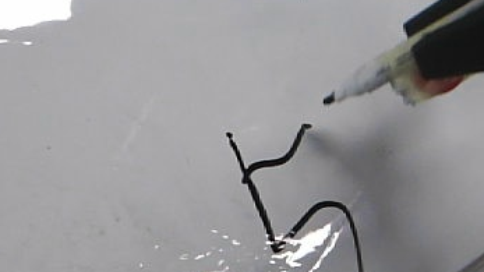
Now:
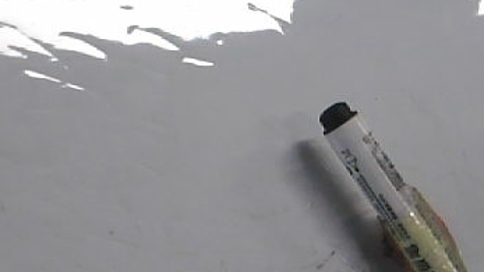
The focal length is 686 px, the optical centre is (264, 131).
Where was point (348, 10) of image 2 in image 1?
[48, 33]
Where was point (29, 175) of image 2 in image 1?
out of view
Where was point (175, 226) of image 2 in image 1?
out of view
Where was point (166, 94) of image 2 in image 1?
out of view
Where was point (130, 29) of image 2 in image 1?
out of view
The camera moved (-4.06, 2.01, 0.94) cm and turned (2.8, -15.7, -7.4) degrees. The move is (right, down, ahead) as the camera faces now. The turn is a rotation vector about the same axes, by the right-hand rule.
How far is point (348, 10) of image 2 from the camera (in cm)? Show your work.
Match in image 1: (48, 33)
Lens distortion: small
With the camera's turn undone = (48, 33) rotated by (-2.8, 15.7, 7.4) degrees = (254, 57)
Shift in x = 254 - 348 = -94 px
Pixels from centre = 254 - 264 = -10 px
Depth = (focal length · move right - pixels from centre · move ahead) / shift = (686 · (-4.06) - (-10) · 0.94) / (-94) = (-2785.16 - (-9.4)) / (-94) = -2775.76 / (-94) = 29.5 cm
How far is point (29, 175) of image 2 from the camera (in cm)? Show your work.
Match in image 1: out of view, so can't triangulate
Depth by eye ≈ 23.1 cm
